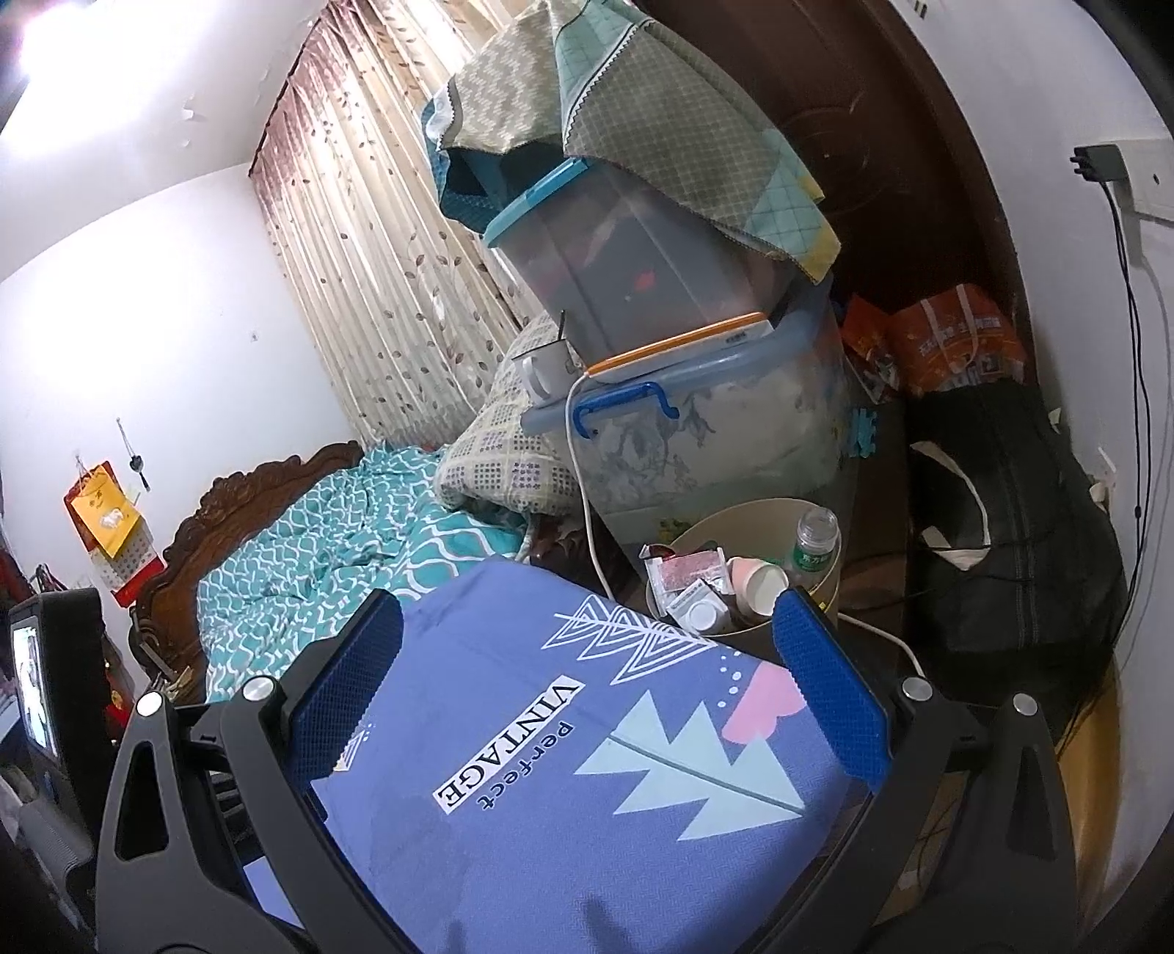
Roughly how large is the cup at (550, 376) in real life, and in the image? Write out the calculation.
Physical span ≈ 8.4 cm
Edges: (538, 347), (559, 398)
Apparent span = √((559 - 538)² + (398 - 347)²) = 55 px
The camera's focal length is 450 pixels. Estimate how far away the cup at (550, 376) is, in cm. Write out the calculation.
Distance = focal length · physical span / apparent span = 450 · 8.4 / 55 = 68.7 cm
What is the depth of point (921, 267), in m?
0.936
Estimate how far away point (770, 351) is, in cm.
45.8
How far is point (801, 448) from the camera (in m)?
0.516
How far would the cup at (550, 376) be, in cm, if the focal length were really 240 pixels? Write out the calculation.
Distance = focal length · physical span / apparent span = 240 · 8.4 / 55 = 36.7 cm
